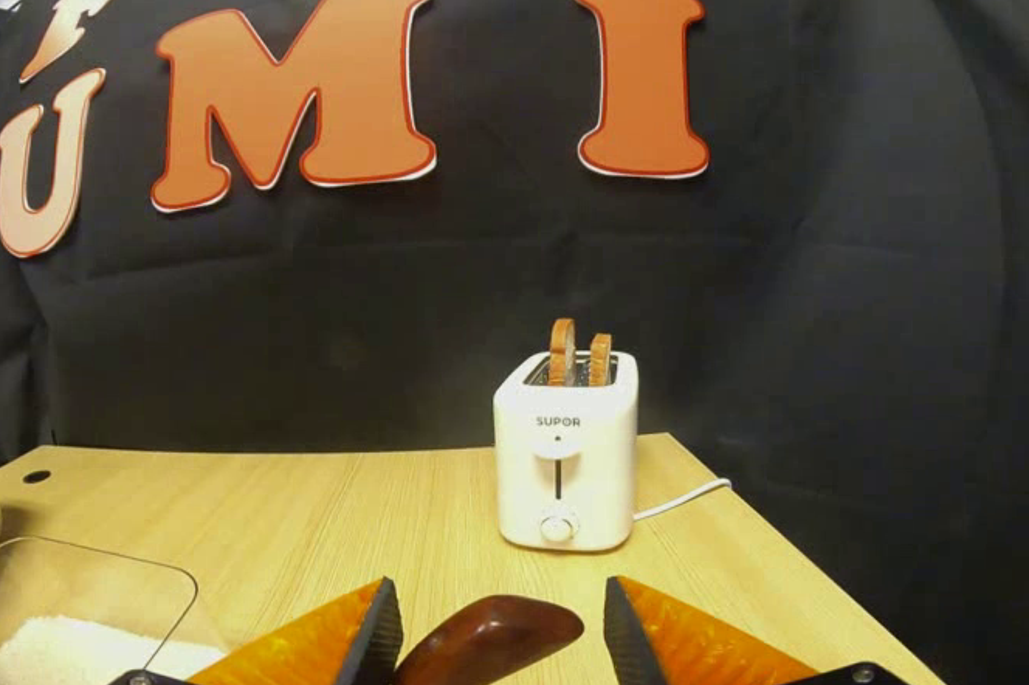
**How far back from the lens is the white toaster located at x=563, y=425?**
15.9 inches.

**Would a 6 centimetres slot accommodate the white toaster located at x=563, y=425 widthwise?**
No.

